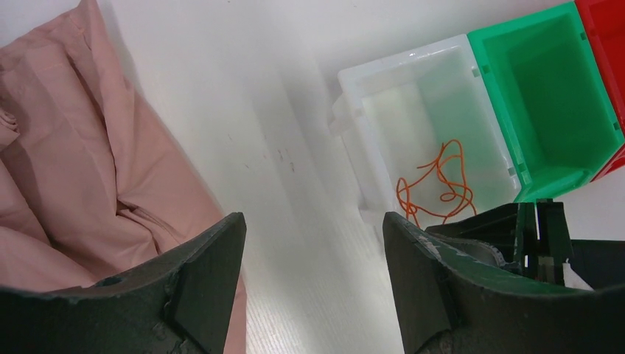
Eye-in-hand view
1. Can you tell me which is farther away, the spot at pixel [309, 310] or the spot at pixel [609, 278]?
spot at pixel [309, 310]
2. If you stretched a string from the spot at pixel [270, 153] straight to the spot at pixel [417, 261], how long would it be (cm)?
23.0
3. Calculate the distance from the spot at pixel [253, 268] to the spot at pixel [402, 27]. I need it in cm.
29.6
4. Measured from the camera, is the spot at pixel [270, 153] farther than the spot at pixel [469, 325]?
yes
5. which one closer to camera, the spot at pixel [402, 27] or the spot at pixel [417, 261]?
spot at pixel [417, 261]
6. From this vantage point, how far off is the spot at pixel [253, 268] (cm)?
29.9
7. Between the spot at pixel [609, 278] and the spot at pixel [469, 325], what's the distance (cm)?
16.9
